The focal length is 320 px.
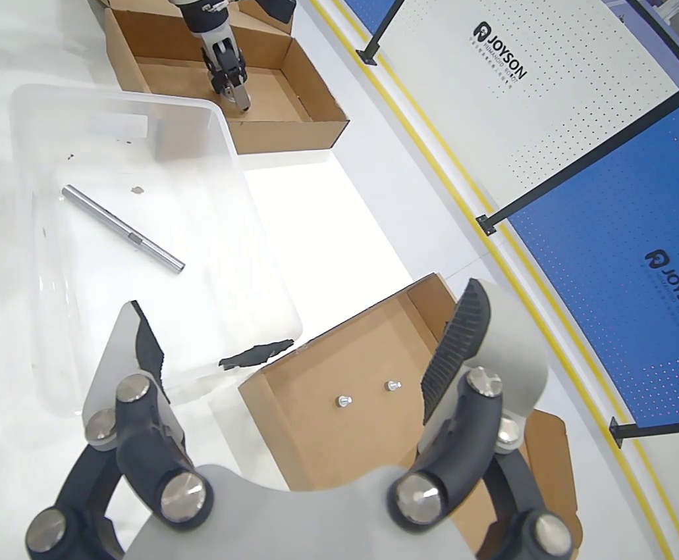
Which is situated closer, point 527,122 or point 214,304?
point 214,304

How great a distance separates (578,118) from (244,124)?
1.74m

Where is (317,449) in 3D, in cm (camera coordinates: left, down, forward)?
(2.6, 18.8, 34.8)

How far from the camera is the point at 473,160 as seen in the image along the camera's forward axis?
6.367 ft

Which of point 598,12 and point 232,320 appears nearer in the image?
point 232,320

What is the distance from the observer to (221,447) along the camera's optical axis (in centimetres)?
30.1

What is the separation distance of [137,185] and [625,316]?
2.08 meters

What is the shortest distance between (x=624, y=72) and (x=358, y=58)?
1.47 metres

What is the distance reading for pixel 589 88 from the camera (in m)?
1.41

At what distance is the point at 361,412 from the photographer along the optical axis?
0.39 m

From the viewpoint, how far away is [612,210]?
59.38 inches

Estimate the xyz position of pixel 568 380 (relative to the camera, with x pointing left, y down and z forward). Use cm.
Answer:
(-121.9, 54.8, 176.5)

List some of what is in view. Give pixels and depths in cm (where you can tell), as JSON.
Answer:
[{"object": "clear tray", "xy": [218, 138]}, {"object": "metal rod", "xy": [121, 228], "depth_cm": 32.0}]

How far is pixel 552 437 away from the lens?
1.449 ft

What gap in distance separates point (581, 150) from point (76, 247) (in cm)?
198.2

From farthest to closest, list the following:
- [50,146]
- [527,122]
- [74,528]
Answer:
[527,122] > [50,146] > [74,528]

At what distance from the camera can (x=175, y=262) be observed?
1.118 feet

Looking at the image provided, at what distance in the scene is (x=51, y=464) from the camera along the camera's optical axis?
0.23 meters
